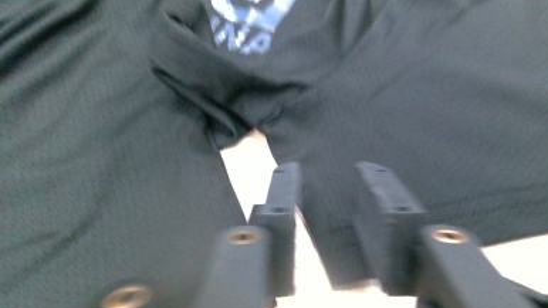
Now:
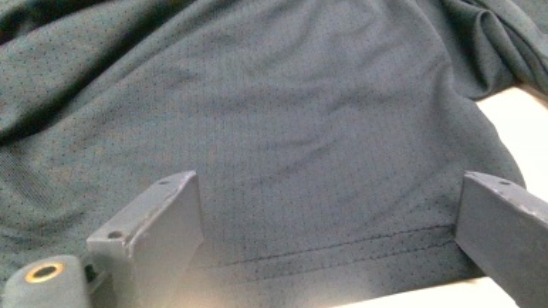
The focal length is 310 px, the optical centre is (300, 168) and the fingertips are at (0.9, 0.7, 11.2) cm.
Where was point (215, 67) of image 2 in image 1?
out of view
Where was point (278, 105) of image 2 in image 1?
[33, 196]
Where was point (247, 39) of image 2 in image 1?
out of view
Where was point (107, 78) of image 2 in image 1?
out of view
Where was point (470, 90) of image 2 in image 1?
[222, 138]
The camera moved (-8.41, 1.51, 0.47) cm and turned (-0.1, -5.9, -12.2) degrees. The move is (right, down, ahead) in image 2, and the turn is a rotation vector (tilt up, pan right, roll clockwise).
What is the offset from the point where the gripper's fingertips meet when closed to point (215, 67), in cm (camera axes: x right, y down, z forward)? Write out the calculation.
Match in image 1: out of view, so can't triangulate
Depth by eye ≈ 12.6 cm
Right of the camera = (x − centre x) × depth ÷ focal length = (215 − 300) × 12.6 ÷ 310 = -3.5 cm
Down from the camera = (y − centre y) × depth ÷ focal length = (67 − 168) × 12.6 ÷ 310 = -4.1 cm
Offset = (right, down, depth) − fingertips = (-3.5, -4.1, 12.6) − (0.9, 0.7, 11.2) = (-4.4, -4.8, 1.4) cm
If I closed now, would that point be between the fingertips? no
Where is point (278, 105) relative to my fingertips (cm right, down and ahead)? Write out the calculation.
Match in image 1: (33, 196)
Lens distortion: small
Corrected for the turn = (33, 196) rotated by (0.1, 5.9, 12.2) degrees = (84, 144)
Parallax in x = 84 − 278 = -194 px
Pixels from centre = 84 − 300 = -216 px
Depth = (focal length × move right − pixels from centre × move ahead) ÷ parallax = (310 × (-8.41) − (-216) × 0.47) ÷ (-194) = (-2607.1 − (-101.52)) ÷ (-194) = -2505.58 ÷ (-194) = 12.9 cm
Right of the camera = (x − centre x) × depth ÷ focal length = (278 − 300) × 12.9 ÷ 310 = -0.9 cm
Down from the camera = (y − centre y) × depth ÷ focal length = (105 − 168) × 12.9 ÷ 310 = -2.6 cm
Offset = (right, down, depth) − fingertips = (-0.9, -2.6, 12.9) − (0.9, 0.7, 11.2) = (-1.8, -3.3, 1.7) cm
If I closed now, would that point be between the fingertips? no
